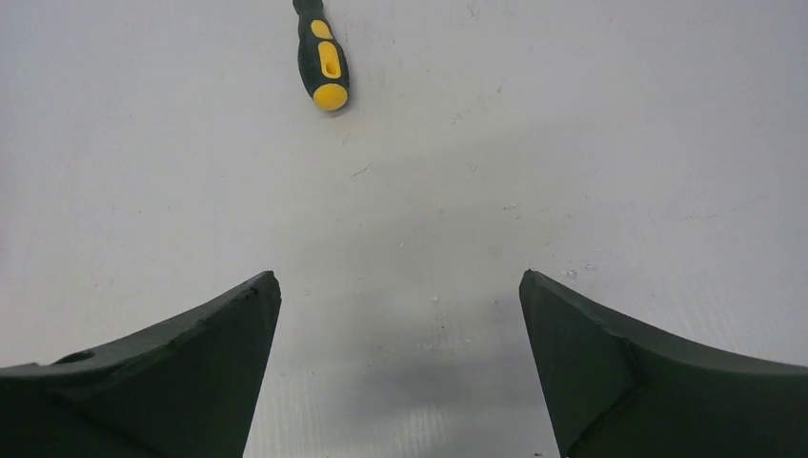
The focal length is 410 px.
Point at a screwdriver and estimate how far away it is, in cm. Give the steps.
Location: (321, 54)
Edges: (298, 59), (341, 48)
Size in pixels = √((341 - 298)² + (59 - 48)²) = 44 px
True size ≈ 2.7 cm
Depth = focal length · true size / size in pixels = 410 · 2.7 / 44 = 25.2 cm
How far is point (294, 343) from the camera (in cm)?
22.6
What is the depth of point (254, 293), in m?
0.12
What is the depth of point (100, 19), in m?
0.37
